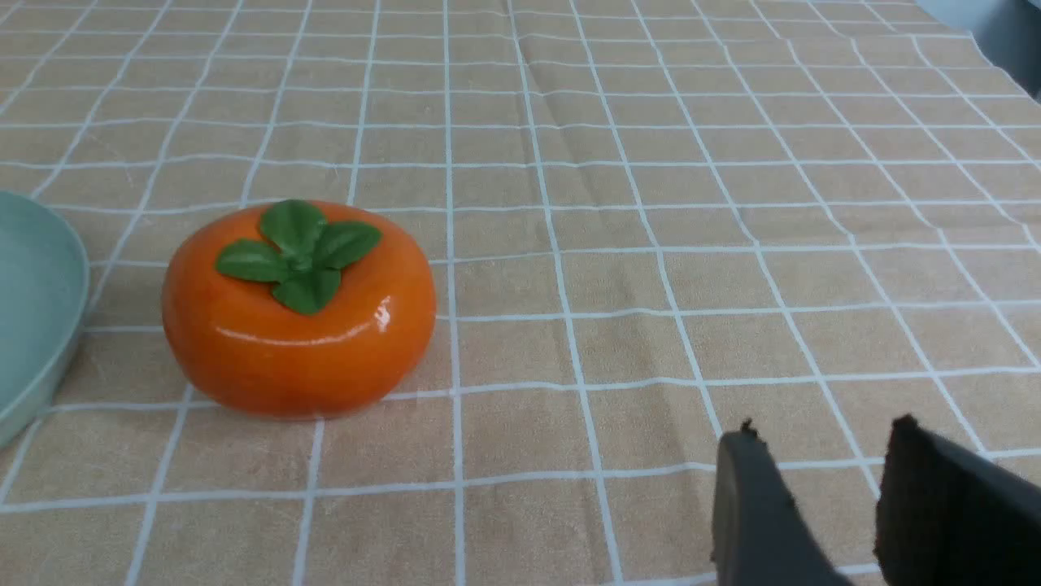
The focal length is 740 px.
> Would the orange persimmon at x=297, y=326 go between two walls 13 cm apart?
Yes
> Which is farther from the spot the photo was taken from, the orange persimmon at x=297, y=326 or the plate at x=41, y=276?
plate
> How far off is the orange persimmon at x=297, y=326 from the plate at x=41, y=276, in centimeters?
14.9
